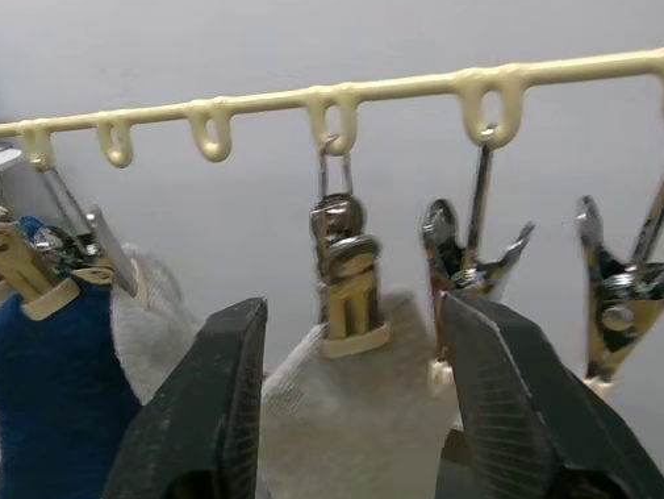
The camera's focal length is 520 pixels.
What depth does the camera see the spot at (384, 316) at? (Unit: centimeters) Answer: 14.9 cm
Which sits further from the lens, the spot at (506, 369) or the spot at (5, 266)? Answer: the spot at (5, 266)
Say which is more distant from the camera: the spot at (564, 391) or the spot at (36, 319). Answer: the spot at (36, 319)
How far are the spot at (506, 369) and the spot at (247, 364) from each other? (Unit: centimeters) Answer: 3.8 cm
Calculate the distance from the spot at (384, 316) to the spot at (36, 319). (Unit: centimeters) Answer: 14.2 cm
